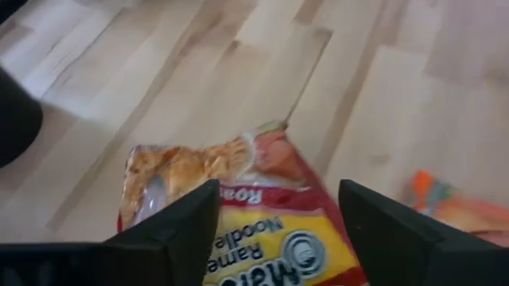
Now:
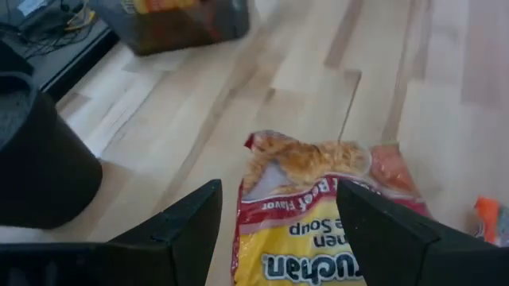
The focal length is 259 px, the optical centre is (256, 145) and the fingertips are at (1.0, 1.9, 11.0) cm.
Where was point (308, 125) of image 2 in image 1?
[267, 85]
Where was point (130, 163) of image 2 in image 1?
[75, 109]
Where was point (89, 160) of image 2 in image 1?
[29, 107]
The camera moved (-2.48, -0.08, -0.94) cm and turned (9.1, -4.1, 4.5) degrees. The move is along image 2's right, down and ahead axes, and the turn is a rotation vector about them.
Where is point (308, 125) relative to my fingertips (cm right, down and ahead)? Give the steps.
In image 1: (267, 85)
Lens distortion: small
Corrected for the turn = (267, 85) rotated by (-9.1, 4.1, -4.5) degrees = (282, 126)
Parallax in x = 282 - 308 = -26 px
Pixels from centre = 282 - 256 = 26 px
Depth = (focal length × move right - pixels from centre × move ahead) / parallax = (259 × (-2.48) - 26 × (-0.94)) / (-26) = (-642.32 - (-24.44)) / (-26) = -617.88 / (-26) = 23.8 cm
Right of the camera = (x - centre x) × depth / focal length = (308 - 256) × 23.8 / 259 = 4.8 cm
Down from the camera = (y - centre y) × depth / focal length = (125 - 145) × 23.8 / 259 = -1.8 cm
Offset = (right, down, depth) - fingertips = (4.8, -1.8, 23.8) - (1.0, 1.9, 11.0) = (3.8, -3.7, 12.8) cm
Between the fingers? no
